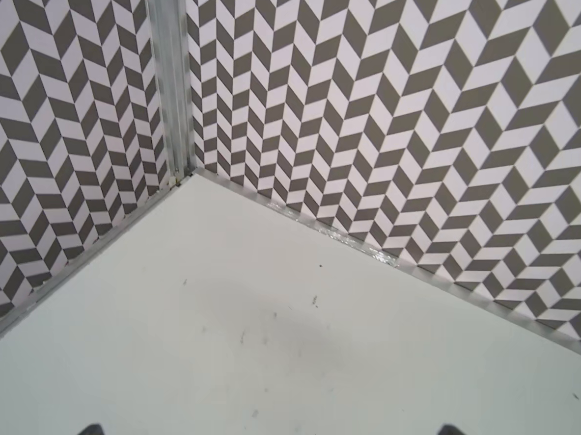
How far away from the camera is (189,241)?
408mm

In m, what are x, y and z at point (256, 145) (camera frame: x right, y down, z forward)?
(-0.052, -0.096, 0.500)

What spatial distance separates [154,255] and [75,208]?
11.7cm

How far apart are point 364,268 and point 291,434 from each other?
218 millimetres

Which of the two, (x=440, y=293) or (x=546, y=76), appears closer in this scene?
(x=546, y=76)

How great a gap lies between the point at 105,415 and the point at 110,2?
1.249 feet

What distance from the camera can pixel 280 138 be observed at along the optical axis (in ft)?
1.56

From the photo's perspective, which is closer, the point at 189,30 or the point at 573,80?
the point at 573,80

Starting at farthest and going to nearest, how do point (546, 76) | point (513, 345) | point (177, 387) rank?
1. point (513, 345)
2. point (546, 76)
3. point (177, 387)

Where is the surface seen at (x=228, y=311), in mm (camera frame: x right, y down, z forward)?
(-68, 98, 345)

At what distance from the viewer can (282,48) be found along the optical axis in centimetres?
41.9

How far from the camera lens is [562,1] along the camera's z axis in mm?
303

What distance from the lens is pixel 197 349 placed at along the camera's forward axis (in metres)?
0.31

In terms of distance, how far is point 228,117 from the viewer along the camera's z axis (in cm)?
49.8

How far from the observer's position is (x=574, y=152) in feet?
1.13

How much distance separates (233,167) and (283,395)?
34.7cm

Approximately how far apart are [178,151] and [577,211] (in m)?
0.51

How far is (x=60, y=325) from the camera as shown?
0.30 metres

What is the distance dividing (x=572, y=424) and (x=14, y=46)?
1.983 feet

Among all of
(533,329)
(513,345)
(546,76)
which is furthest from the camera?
(533,329)

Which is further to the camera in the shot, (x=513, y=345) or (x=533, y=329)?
(x=533, y=329)

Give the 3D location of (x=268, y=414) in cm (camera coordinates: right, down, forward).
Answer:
(-2.0, 16.5, 27.7)

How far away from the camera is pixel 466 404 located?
318 mm
